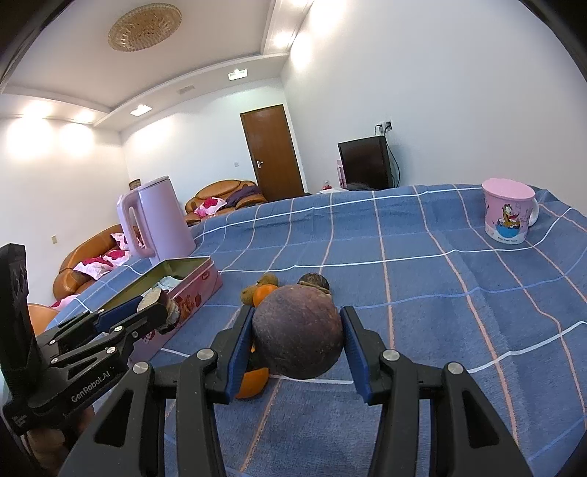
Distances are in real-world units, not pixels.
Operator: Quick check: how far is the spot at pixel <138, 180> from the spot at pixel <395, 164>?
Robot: That's roughly 455.2 centimeters.
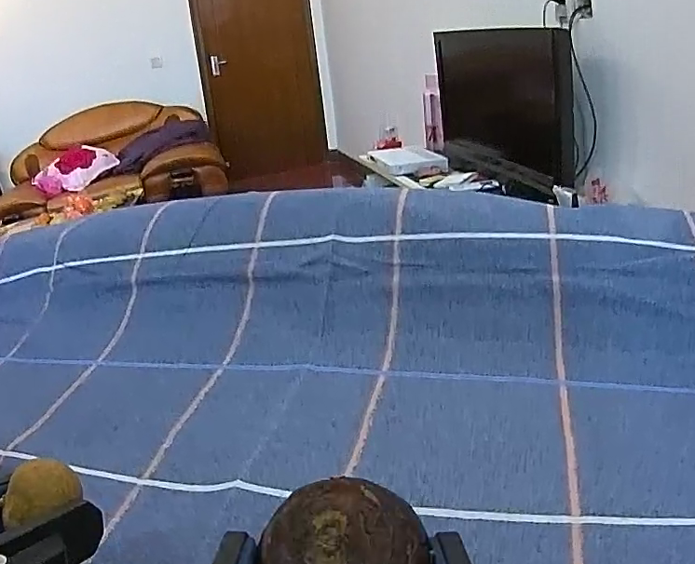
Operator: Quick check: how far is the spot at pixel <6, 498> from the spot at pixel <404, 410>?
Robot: That's roughly 17.1 centimeters.
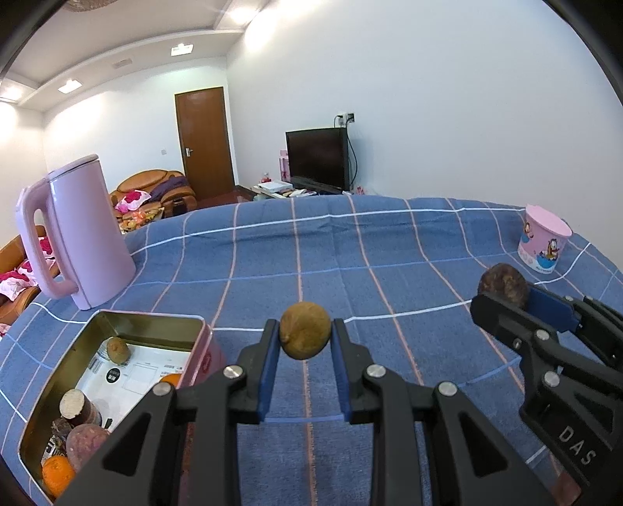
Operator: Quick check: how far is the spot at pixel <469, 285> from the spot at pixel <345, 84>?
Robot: That's roughly 167.8 centimeters.
